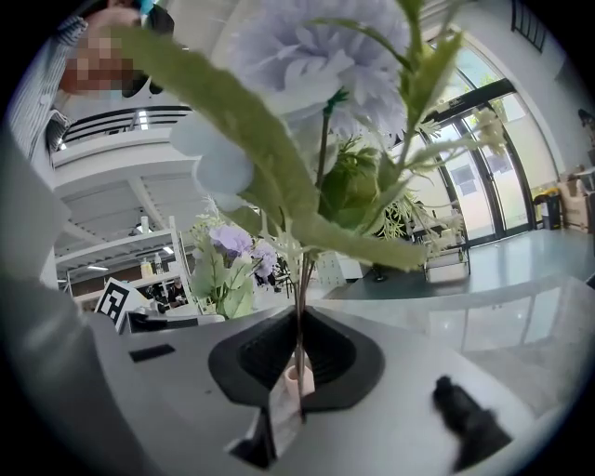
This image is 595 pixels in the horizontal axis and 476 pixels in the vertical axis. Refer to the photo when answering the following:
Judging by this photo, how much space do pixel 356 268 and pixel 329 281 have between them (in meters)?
1.004

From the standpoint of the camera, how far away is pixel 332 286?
11.798 feet

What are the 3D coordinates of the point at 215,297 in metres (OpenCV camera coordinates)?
(-0.124, 0.087, 0.179)

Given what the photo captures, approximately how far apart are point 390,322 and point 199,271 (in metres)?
0.523

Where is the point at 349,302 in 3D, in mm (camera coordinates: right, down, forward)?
(230, 300, 594)

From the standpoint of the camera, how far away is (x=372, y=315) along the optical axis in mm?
437

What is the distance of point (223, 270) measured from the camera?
179mm

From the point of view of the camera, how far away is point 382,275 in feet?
8.203

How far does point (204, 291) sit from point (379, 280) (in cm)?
285.5

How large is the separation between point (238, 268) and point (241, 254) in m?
0.022

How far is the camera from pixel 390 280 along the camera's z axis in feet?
7.291

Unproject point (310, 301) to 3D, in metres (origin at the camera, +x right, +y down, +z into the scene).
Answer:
(0.066, 0.363, 0.754)

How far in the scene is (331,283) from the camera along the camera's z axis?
3.585 meters

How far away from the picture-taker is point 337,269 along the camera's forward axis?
3333 mm

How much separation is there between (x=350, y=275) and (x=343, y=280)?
0.288 meters

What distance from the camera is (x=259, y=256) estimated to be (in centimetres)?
24.7

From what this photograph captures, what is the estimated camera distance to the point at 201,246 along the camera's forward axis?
182 mm
